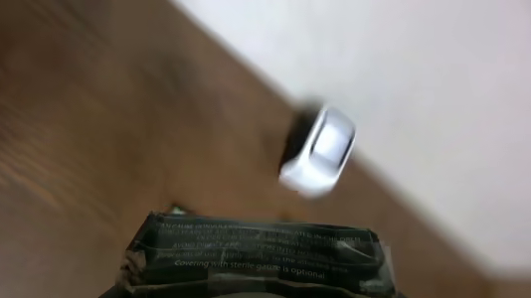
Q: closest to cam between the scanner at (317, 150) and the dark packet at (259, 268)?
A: That's the dark packet.
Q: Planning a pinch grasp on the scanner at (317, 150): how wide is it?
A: I'd say 11.4 centimetres.
